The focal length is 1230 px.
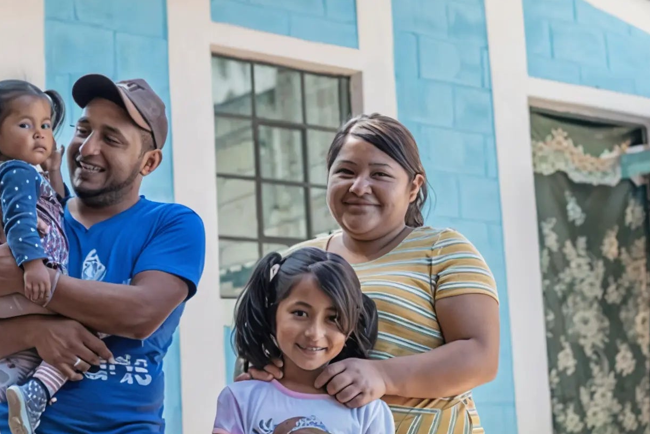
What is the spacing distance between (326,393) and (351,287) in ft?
0.71

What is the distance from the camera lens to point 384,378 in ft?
7.99

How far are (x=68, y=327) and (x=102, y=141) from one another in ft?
1.43

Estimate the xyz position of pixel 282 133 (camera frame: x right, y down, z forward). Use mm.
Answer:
(-228, -448, 6603)

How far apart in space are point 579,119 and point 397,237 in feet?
18.2

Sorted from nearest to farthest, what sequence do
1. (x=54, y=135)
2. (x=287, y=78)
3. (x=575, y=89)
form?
(x=54, y=135) < (x=287, y=78) < (x=575, y=89)

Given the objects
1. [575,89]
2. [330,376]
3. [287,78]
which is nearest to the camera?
[330,376]

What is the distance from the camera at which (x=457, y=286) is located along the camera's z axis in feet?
8.38

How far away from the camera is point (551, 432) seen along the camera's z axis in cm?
739

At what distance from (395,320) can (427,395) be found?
183 millimetres

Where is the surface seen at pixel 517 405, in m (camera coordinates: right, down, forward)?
(1.12, 1.09, 7.22)

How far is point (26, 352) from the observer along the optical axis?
2.65 metres

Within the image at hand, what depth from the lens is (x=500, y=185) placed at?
7366mm

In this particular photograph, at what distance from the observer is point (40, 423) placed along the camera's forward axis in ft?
8.34

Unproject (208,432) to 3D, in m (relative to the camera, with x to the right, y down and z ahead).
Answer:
(-0.56, 1.03, 5.90)

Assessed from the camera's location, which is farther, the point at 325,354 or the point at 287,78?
the point at 287,78

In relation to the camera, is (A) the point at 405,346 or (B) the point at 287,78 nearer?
(A) the point at 405,346

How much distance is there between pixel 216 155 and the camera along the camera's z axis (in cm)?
629

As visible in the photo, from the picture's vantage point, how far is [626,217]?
8194 mm

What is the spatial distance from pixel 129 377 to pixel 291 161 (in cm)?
408

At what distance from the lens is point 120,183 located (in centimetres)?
272

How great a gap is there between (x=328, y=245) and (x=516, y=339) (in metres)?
4.67

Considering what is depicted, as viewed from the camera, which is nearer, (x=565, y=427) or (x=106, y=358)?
(x=106, y=358)
